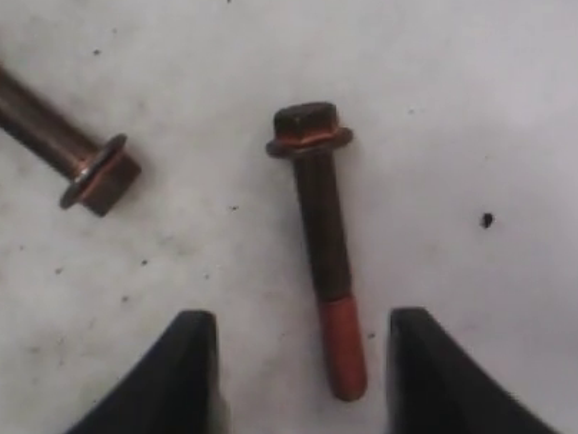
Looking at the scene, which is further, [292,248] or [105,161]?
[292,248]

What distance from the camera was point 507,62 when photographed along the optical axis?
0.590 ft

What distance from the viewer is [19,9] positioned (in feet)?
0.515

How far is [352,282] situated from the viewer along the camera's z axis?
7.27 inches

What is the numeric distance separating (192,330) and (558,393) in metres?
0.136

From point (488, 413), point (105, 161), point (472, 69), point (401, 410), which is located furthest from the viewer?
point (472, 69)

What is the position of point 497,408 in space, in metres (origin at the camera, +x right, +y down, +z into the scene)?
(0.025, 0.023, 0.086)

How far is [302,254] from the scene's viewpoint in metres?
0.181

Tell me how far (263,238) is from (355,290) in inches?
1.12

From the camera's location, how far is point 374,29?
0.172m

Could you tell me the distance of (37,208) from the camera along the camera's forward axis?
0.548 feet

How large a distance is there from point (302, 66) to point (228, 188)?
3.5 cm

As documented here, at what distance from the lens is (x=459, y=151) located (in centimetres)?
18.3

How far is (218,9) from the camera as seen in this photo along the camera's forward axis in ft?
0.539

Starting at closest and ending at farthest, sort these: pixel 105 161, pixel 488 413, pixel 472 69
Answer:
pixel 488 413
pixel 105 161
pixel 472 69

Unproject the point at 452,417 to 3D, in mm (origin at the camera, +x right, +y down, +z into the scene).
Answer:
(19, 24, 85)

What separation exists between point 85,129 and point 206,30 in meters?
0.037

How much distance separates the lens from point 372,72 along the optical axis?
0.174 metres

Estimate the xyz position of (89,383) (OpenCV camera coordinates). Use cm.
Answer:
(-4.9, 4.1, 17.8)

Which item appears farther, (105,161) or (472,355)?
(472,355)

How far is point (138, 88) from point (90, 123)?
0.045ft

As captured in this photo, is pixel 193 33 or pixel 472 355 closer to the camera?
pixel 193 33

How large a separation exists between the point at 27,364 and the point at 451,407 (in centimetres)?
12.1
